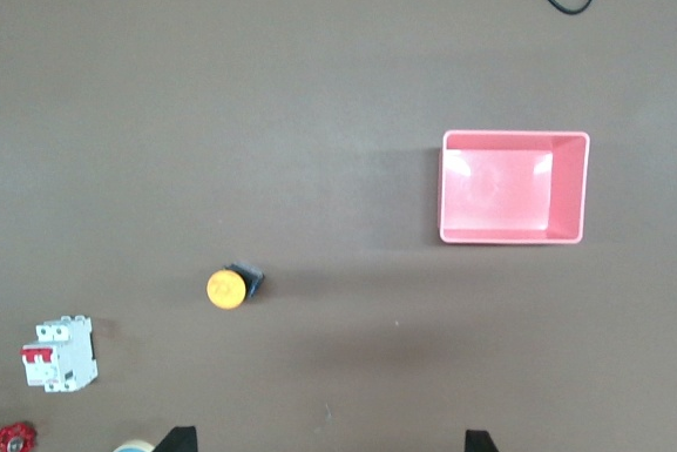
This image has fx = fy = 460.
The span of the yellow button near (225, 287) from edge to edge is 3.9 centimeters.
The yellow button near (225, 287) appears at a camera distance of 45.7 centimeters.
